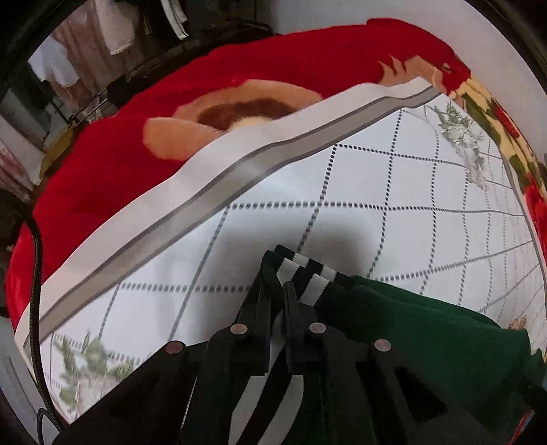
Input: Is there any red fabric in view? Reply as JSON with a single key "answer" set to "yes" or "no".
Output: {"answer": "yes"}
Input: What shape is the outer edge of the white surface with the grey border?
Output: It has a curved, rounded edge.
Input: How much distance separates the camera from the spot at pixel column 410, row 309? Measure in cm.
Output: approximately 10 centimetres
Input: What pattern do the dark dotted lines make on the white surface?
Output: a grid of diamonds or squares
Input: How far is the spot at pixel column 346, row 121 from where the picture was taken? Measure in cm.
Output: approximately 14 centimetres
